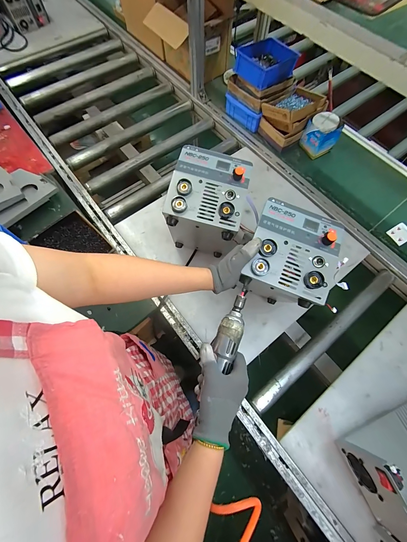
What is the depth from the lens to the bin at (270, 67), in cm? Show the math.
Edges: (235, 61), (297, 61)
Actual span across the line of sight ≈ 22.1 cm
Span in pixels = 297 − 235 = 62 px
Focal length ≈ 240 px
Depth = focal length × actual span / span in pixels = 240 × 22.1 / 62 = 85.5 cm
